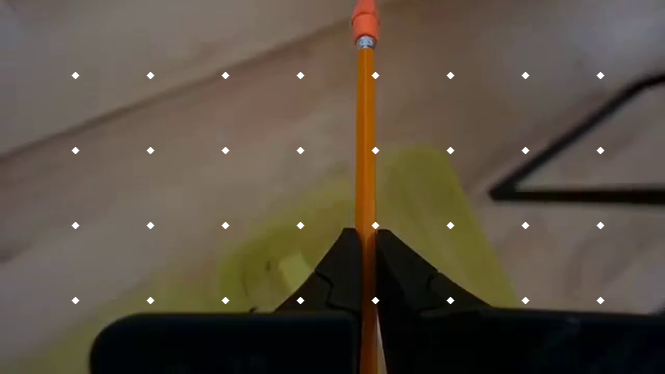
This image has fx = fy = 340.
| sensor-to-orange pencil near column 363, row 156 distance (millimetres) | 107 |
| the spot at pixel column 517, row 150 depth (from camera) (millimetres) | 267 |
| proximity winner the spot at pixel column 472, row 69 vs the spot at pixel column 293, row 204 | spot at pixel column 293, row 204 |
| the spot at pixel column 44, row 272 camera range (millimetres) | 167 |
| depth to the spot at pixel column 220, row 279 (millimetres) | 193 |
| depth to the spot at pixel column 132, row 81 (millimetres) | 179 |
